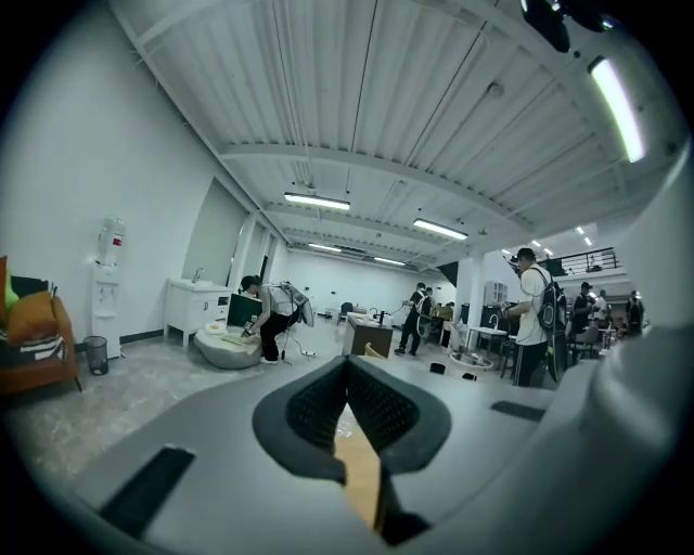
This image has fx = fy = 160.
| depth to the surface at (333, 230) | 173 inches |
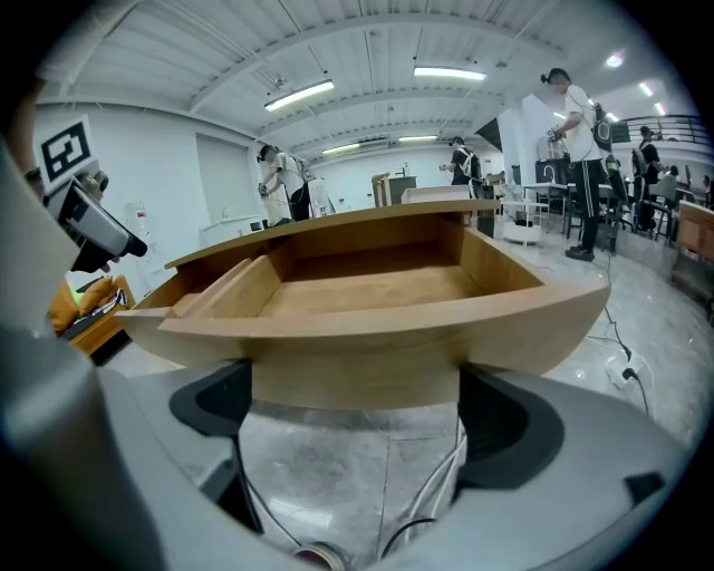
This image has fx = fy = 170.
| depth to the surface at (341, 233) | 14 inches |
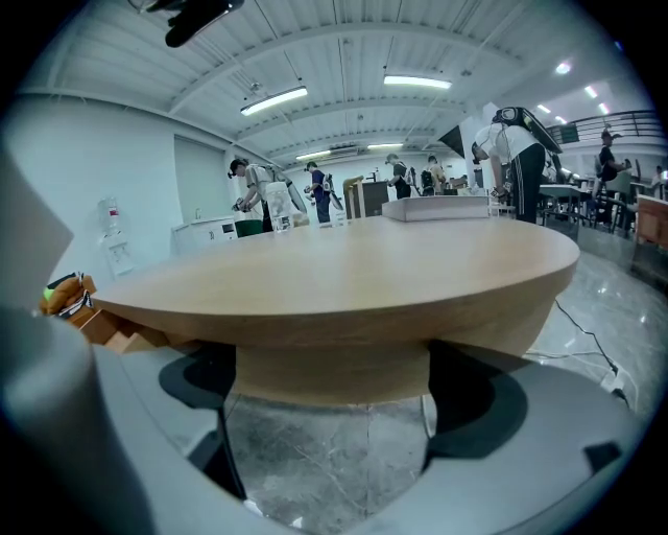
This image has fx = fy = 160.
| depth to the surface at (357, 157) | 174 inches |
